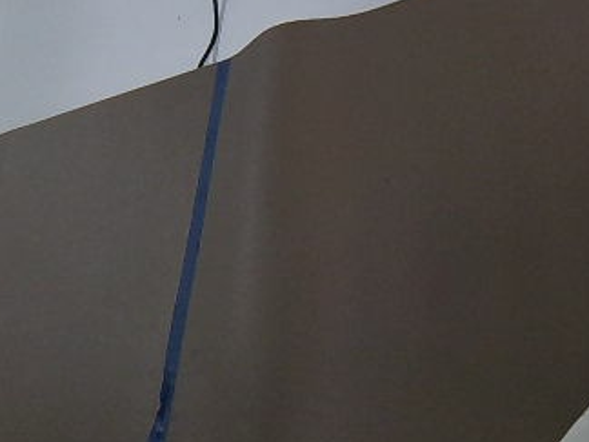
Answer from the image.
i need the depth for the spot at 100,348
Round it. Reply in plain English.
The spot at 100,348 lies at roughly 47 centimeters from the camera.
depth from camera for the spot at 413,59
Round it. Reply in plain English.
The spot at 413,59 appears at a camera distance of 44 centimeters.
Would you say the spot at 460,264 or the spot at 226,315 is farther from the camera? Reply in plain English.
Of the spot at 460,264 and the spot at 226,315, the more distant from the viewpoint is the spot at 226,315.
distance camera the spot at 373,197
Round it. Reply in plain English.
The distance between the camera and the spot at 373,197 comes out to 41 centimeters.
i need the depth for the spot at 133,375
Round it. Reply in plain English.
The image puts the spot at 133,375 at a depth of 45 centimeters.
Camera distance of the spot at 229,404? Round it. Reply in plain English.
The z-distance from the camera to the spot at 229,404 is 40 centimeters.
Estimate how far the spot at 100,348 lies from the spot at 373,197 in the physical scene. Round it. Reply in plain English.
Going straight from the spot at 373,197 to the spot at 100,348 covers 18 centimeters.
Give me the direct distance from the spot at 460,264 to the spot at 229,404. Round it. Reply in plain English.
distance from the spot at 460,264 to the spot at 229,404 is roughly 13 centimeters
